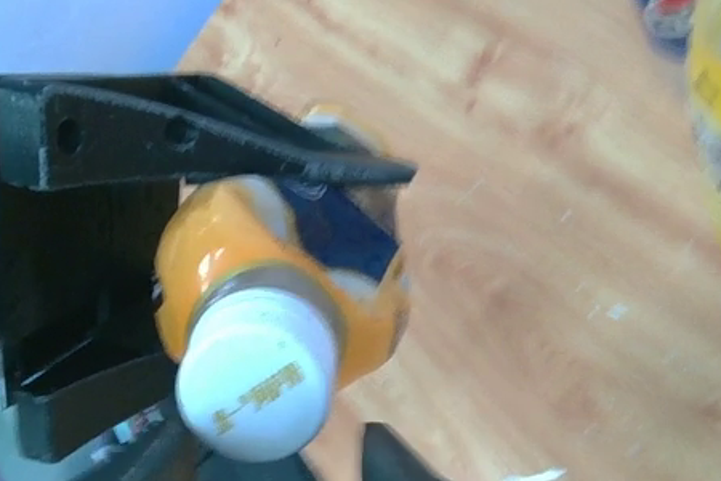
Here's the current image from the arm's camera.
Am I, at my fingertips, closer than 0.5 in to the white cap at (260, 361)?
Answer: nope
